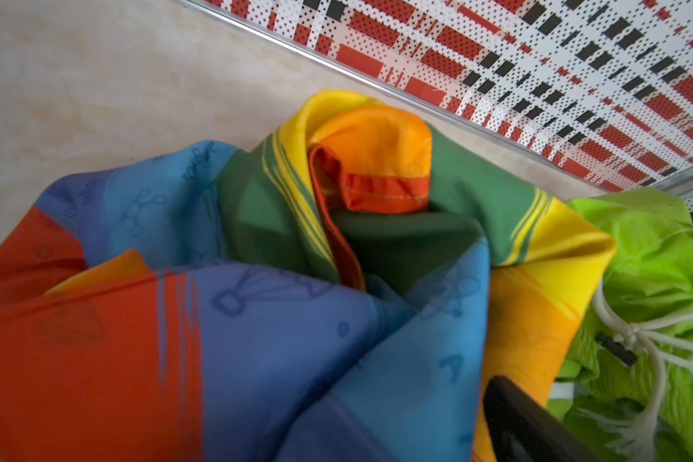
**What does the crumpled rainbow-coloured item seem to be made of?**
Thin woven fabric

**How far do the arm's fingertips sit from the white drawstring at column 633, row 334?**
The gap is 9.0 inches.

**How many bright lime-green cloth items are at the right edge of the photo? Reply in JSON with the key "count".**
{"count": 1}

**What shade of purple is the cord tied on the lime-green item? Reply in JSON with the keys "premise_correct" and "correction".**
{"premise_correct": false, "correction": "The cord is white, not purple."}

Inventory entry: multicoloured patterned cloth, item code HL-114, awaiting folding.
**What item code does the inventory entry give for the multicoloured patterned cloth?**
HL-114

